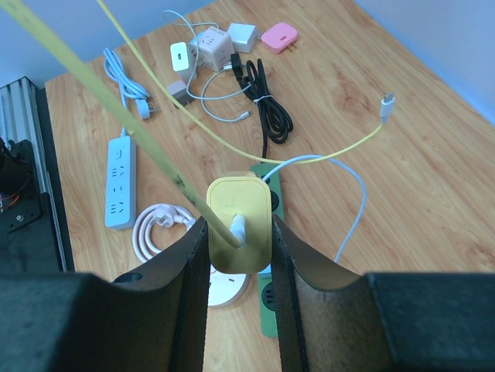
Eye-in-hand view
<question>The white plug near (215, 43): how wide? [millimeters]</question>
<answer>That'd be about 72 mm.</answer>
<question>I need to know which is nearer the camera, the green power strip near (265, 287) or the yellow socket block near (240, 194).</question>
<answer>Looks like the yellow socket block.</answer>
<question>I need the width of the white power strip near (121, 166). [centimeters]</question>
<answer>I'd put it at 4.9 cm.</answer>
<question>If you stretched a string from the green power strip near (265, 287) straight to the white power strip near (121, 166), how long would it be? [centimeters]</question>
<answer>32.6 cm</answer>
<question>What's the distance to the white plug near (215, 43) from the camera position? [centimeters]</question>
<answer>57.5 cm, roughly.</answer>
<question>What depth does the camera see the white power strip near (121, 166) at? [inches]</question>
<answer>Maybe 20.8 in.</answer>
